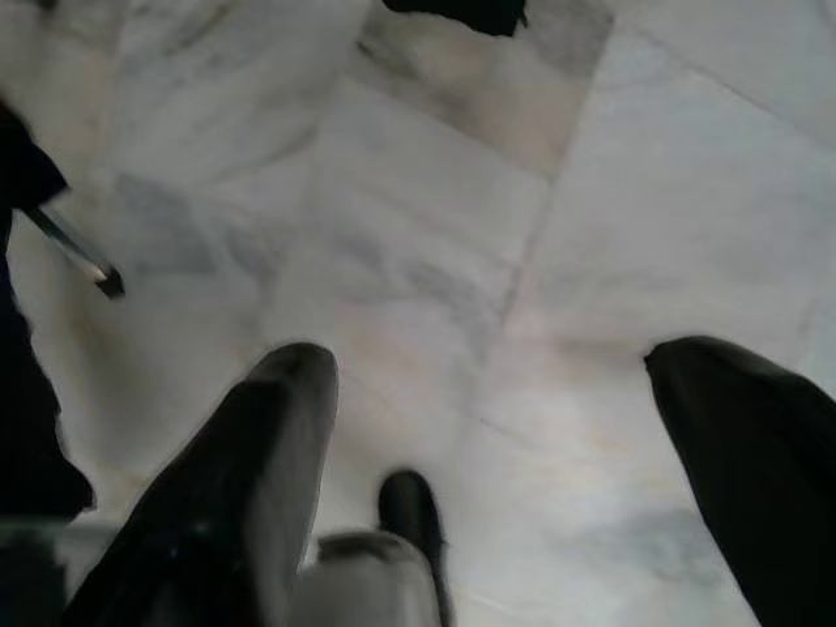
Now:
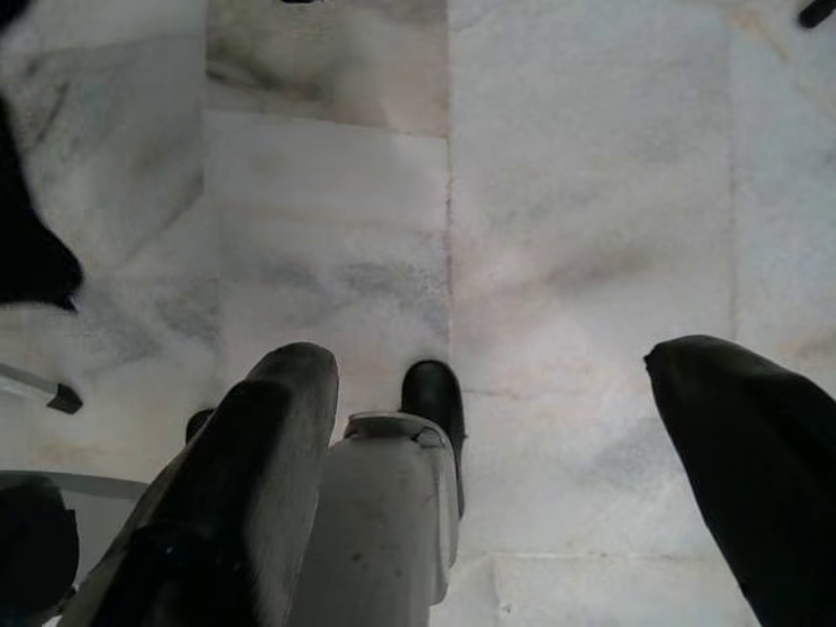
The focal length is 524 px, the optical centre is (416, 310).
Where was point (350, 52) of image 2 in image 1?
[494, 73]
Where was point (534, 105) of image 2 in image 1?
[644, 182]
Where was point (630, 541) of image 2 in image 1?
[582, 624]
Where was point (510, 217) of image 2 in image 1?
[583, 275]
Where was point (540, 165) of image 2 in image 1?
[628, 239]
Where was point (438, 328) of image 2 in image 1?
[477, 352]
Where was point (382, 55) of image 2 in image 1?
[522, 86]
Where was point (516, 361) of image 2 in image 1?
[538, 410]
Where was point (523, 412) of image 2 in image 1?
[526, 460]
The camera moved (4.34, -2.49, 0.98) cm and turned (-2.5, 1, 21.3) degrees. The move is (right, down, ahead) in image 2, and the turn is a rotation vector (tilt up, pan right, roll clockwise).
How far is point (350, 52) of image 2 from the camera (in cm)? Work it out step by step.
Match in image 1: (494, 73)
Lens distortion: small
Without the rotation = (494, 73) rotated by (2.5, -1, -21.3) degrees = (389, 35)
Parallax in x = 389 - 350 = 39 px
Pixels from centre = 389 - 416 = -27 px
Depth = (focal length · move right - pixels from centre · move ahead) / parallax = (524 · 4.34 - (-27) · 0.98) / 39 = (2274.16 - (-26.46)) / 39 = 2300.62 / 39 = 59.0 cm
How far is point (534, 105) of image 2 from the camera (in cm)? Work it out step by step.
Match in image 1: (644, 182)
Lens distortion: small
Without the rotation = (644, 182) rotated by (2.5, -1, -21.3) degrees = (570, 85)
Parallax in x = 570 - 534 = 36 px
Pixels from centre = 570 - 416 = 154 px
Depth = (focal length · move right - pixels from centre · move ahead) / parallax = (524 · 4.34 - 154 · 0.98) / 36 = (2274.16 - 150.92) / 36 = 2123.24 / 36 = 59.0 cm
